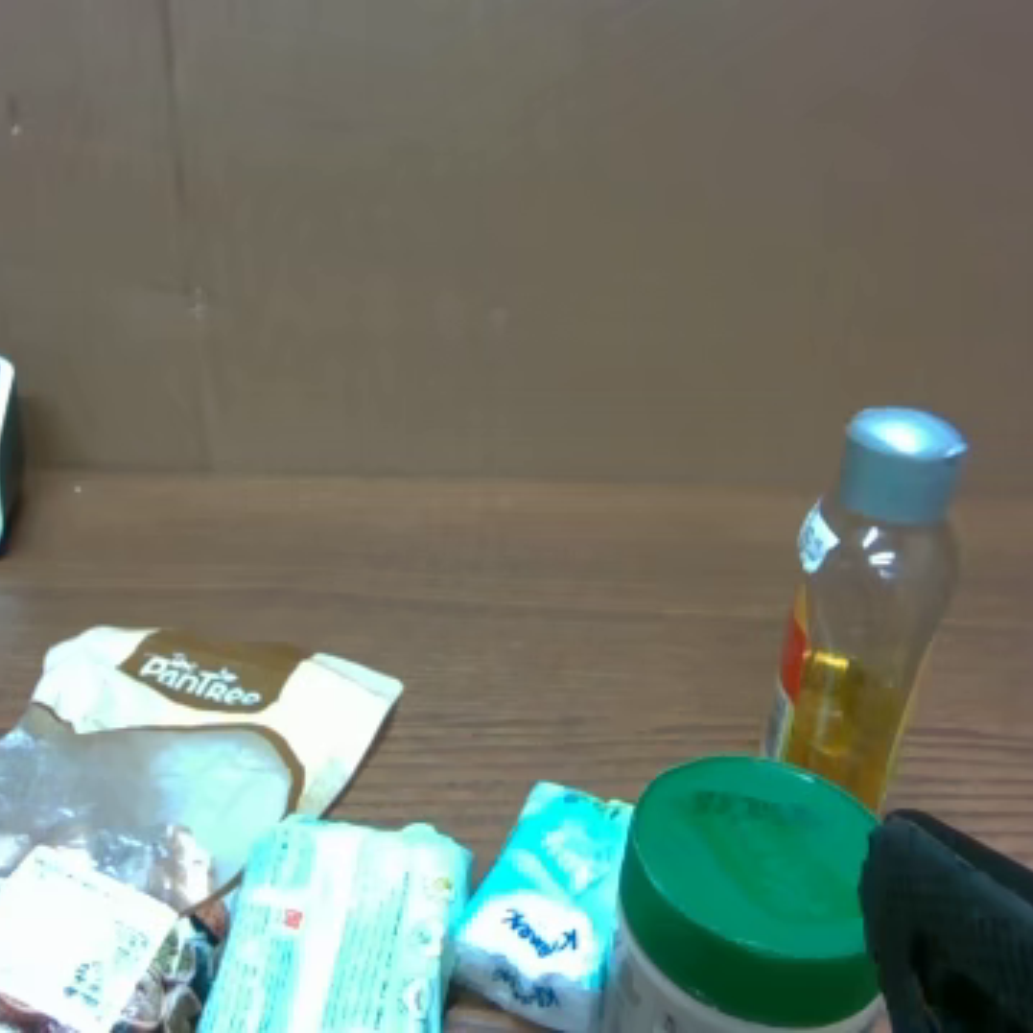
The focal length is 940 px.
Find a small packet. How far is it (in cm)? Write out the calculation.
Position in the image: (352, 890)
Edges: (235, 923), (447, 938)
Apparent span = sqrt((447 - 235)^2 + (938 - 923)^2) = 213 px
Real span ≈ 6.1 cm
Depth = focal length * real span / apparent span = 940 * 6.1 / 213 = 26.9 cm
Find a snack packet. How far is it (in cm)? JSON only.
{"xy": [185, 735], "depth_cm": 35.7}
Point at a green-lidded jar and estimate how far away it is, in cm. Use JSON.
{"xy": [743, 959], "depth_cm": 20.2}
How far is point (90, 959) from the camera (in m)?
0.259
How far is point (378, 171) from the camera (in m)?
0.557
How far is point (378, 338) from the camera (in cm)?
60.0
